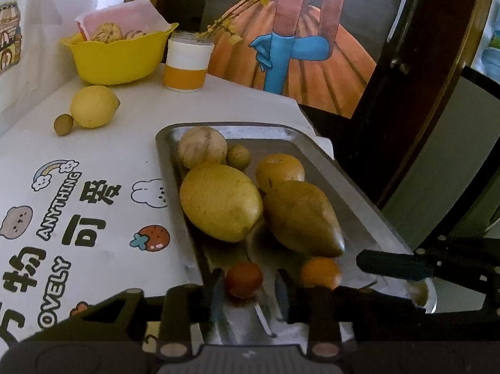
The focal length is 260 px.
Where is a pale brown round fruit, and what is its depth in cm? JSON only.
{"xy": [238, 158], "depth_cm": 25.3}
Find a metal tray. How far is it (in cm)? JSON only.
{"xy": [254, 321], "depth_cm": 15.5}
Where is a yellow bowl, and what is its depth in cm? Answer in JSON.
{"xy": [122, 61], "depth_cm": 32.0}
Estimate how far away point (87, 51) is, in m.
0.28
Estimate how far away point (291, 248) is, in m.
0.19
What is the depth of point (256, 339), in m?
0.14
